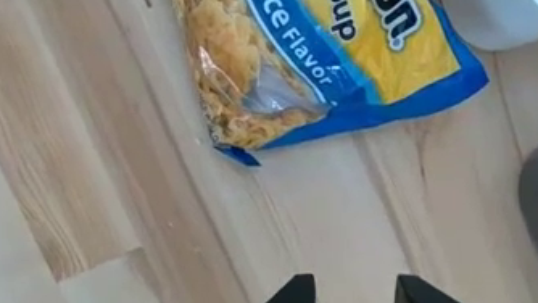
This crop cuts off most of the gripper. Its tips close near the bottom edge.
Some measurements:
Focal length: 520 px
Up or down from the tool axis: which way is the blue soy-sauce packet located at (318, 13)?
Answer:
up
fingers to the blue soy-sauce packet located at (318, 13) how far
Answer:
about 4.8 in
